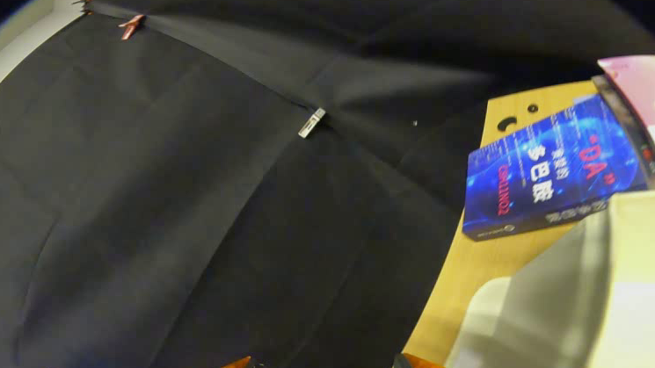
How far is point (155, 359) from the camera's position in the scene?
1.461ft

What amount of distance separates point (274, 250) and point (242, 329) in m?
0.23

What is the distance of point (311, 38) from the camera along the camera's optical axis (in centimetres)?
66.1

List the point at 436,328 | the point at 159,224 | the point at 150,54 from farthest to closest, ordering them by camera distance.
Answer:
the point at 150,54 > the point at 159,224 > the point at 436,328

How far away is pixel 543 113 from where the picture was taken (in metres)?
0.43

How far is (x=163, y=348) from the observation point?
0.46m

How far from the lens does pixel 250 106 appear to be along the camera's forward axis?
72.4 cm

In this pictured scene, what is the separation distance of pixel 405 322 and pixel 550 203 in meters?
0.65

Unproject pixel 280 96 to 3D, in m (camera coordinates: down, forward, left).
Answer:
(-0.287, 0.771, 0.129)

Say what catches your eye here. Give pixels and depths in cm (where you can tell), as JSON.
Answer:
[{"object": "wooden worktop", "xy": [460, 285], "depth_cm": 38.9}, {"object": "storage box", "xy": [644, 312]}]

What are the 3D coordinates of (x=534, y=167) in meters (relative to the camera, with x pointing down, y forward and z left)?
(-0.044, 0.326, -0.280)

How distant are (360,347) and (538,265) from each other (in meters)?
0.58

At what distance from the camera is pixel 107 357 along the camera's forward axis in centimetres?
39.1

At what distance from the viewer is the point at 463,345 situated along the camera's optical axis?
0.999 feet

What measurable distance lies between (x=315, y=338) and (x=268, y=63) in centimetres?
84.5

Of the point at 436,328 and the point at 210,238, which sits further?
the point at 210,238

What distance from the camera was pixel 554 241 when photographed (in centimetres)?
28.4

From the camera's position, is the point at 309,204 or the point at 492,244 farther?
the point at 309,204
